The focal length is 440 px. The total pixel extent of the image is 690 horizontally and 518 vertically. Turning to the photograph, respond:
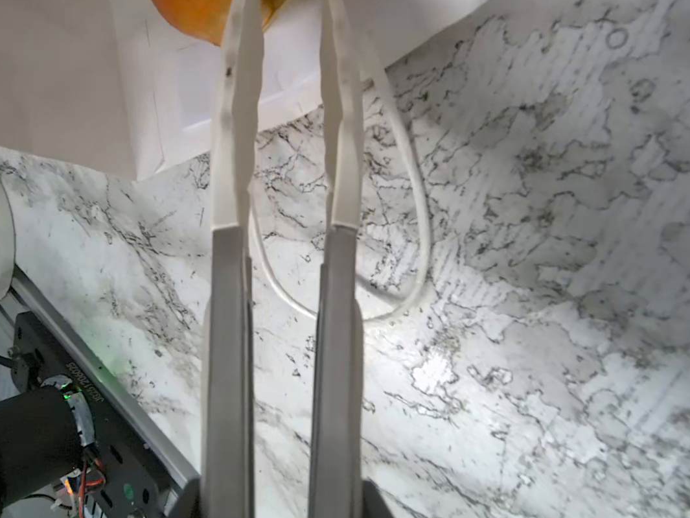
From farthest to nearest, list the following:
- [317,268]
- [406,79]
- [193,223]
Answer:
[193,223] → [317,268] → [406,79]

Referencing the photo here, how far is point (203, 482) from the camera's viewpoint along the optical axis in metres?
0.074

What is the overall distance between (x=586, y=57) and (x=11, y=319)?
445 mm

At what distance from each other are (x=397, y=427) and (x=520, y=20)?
14.8 cm

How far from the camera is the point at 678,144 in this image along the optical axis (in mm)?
137

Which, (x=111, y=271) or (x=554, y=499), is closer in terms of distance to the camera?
(x=554, y=499)

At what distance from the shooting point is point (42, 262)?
320 mm

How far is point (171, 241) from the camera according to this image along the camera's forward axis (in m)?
0.243

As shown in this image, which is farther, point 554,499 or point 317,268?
point 317,268

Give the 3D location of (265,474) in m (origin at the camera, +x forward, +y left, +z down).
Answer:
(0.227, 0.043, 0.107)

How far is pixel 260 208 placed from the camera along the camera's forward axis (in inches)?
8.25

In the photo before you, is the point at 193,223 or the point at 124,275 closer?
the point at 193,223

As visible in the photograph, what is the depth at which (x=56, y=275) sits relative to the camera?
0.312 m

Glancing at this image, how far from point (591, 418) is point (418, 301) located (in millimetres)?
65

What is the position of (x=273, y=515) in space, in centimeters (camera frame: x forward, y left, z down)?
(22.7, 3.9, 12.7)

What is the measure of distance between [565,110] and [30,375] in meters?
0.388

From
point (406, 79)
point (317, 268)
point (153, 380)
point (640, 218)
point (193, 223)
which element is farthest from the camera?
point (153, 380)

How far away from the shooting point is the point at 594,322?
0.151 meters

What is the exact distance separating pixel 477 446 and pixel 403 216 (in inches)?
3.39

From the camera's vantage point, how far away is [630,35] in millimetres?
139

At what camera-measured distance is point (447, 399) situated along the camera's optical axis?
176 mm

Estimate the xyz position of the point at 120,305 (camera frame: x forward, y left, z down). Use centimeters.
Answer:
(27.4, 15.2, 2.9)

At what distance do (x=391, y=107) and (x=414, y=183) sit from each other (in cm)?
3.0
